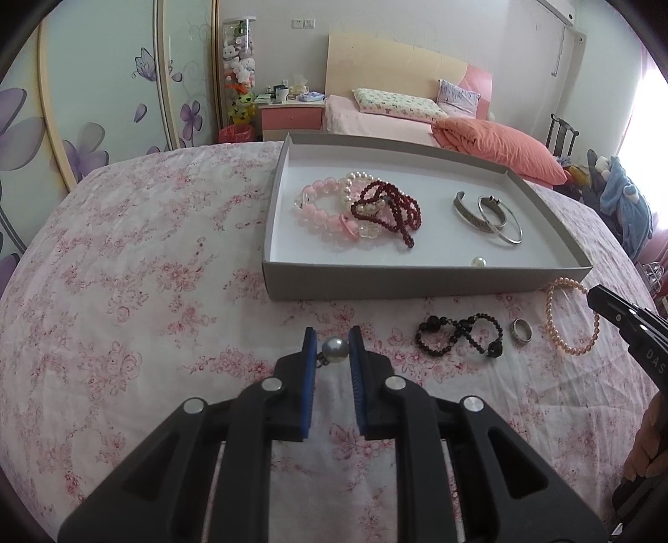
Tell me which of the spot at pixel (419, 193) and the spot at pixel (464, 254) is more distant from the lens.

the spot at pixel (419, 193)

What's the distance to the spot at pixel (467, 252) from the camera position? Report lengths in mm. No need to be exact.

207 millimeters

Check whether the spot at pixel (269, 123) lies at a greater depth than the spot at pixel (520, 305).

yep

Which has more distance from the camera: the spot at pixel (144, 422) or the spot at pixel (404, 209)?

the spot at pixel (404, 209)

